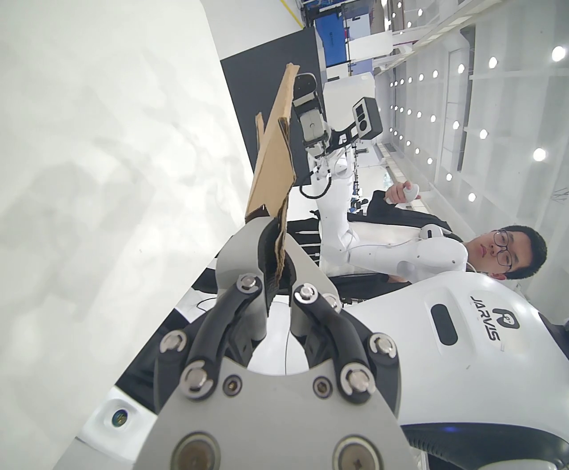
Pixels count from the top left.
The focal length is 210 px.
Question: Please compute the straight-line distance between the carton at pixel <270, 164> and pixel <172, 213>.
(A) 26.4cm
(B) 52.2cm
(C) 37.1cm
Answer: (C) 37.1cm

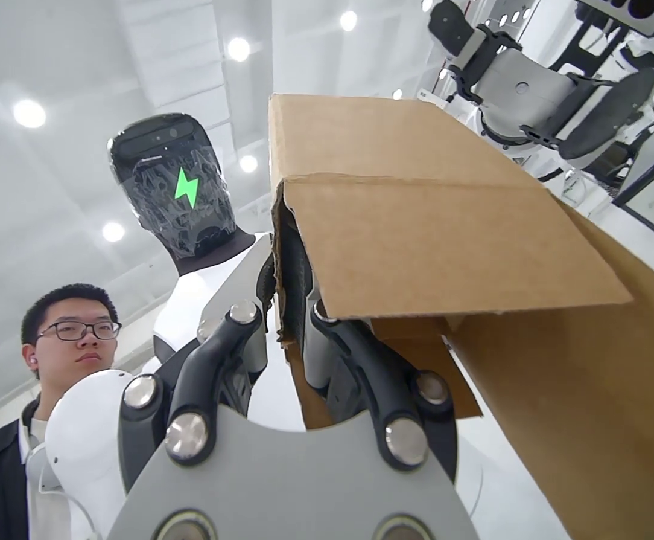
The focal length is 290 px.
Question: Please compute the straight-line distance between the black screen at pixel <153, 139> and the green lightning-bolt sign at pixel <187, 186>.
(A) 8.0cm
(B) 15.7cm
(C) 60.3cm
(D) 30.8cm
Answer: (A) 8.0cm

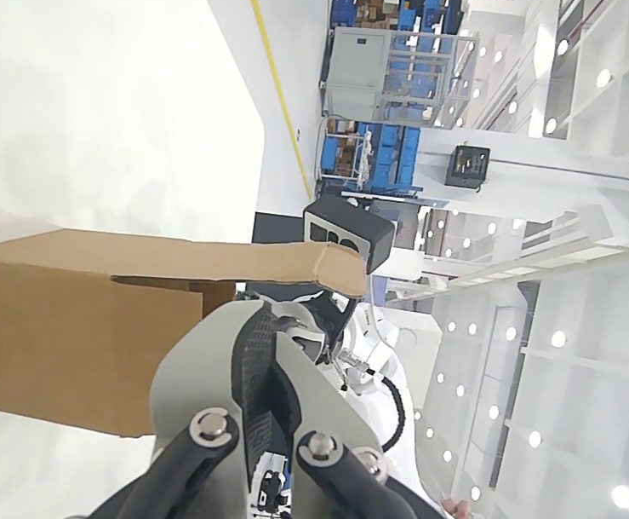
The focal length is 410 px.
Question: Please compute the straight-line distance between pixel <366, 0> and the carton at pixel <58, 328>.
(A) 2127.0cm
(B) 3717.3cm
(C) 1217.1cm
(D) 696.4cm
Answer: (D) 696.4cm

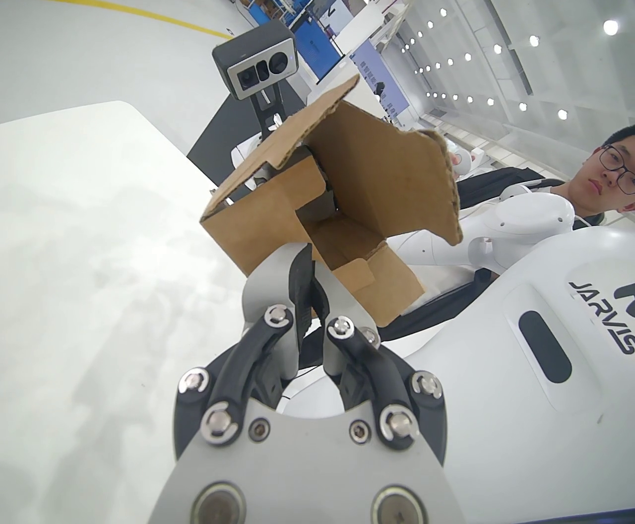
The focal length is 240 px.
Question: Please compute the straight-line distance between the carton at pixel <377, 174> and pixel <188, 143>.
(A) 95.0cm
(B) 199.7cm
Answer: (B) 199.7cm

